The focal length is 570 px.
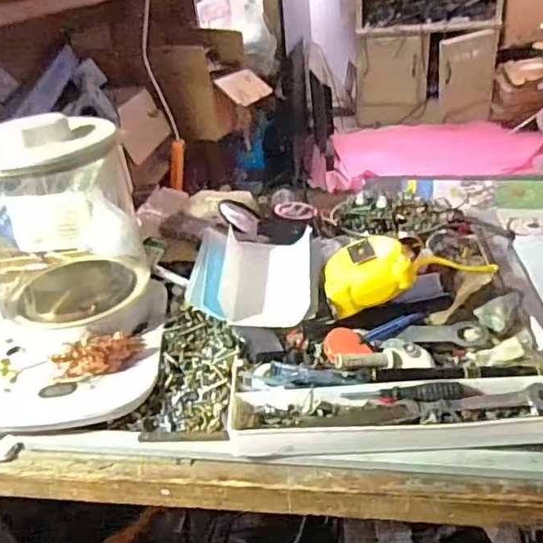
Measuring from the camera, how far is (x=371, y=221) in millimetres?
645

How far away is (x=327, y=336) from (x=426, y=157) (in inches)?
75.65

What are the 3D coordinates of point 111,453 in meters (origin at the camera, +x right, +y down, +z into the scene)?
(-0.131, 0.149, 0.460)

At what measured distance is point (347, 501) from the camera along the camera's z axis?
42.0cm

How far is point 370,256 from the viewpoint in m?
0.509

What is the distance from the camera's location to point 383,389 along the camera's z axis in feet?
1.478

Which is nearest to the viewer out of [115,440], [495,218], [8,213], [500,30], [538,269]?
[115,440]

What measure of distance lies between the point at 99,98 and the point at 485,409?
4.005ft

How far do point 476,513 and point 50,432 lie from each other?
0.342 metres

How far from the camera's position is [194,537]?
0.741 metres

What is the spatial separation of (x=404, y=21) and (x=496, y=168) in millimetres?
819

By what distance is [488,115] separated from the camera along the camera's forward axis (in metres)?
2.534

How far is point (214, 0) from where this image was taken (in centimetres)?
201.7

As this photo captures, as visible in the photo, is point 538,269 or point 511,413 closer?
point 511,413

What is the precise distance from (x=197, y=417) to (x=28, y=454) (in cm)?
14.5

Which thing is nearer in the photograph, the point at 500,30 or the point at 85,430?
the point at 85,430

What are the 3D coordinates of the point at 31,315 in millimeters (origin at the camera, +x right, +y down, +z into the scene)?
(-226, 41, 525)

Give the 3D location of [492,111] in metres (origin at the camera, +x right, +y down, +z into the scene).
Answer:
(0.964, -0.699, 2.499)

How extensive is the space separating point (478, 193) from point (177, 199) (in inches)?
56.01

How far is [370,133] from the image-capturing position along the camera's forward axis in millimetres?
2414

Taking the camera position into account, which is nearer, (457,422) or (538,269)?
(457,422)

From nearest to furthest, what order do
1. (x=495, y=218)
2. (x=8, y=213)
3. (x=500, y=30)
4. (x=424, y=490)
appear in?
1. (x=424, y=490)
2. (x=8, y=213)
3. (x=495, y=218)
4. (x=500, y=30)

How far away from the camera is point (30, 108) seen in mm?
1404
